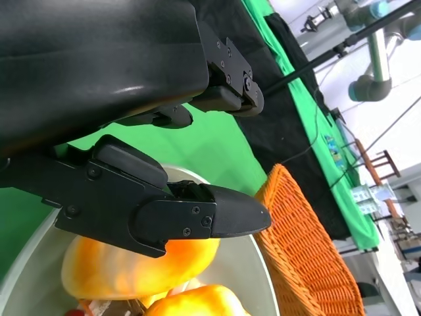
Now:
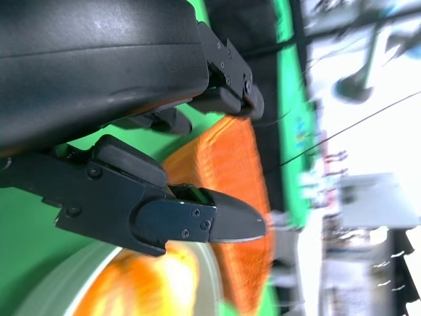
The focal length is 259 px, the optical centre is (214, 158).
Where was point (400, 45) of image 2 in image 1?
[398, 33]
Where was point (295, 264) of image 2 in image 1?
[381, 288]
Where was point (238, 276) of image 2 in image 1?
out of view
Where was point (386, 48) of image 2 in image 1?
[385, 43]
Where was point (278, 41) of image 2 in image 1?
[284, 75]
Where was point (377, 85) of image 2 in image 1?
[390, 75]
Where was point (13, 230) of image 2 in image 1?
out of view
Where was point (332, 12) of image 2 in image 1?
[319, 29]
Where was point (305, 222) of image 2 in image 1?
[377, 239]
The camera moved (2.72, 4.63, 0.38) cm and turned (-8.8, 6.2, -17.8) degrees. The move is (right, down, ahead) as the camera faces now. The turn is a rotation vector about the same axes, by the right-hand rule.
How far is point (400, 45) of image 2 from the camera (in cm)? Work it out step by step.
Same point in image 1: (398, 33)
Lens distortion: small
Without the rotation = (398, 33) rotated by (8.8, -6.2, 17.8) degrees = (404, 53)
Parallax in y = 53 - 45 = 8 px, too small to triangulate
Depth ≈ 138.4 cm
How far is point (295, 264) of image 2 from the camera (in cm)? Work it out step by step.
Same point in image 1: (381, 288)
Lens distortion: small
Without the rotation = (381, 288) rotated by (8.8, -6.2, 17.8) degrees = (299, 271)
Parallax in y = 271 - 264 = 7 px, too small to triangulate
Depth ≈ 114.9 cm
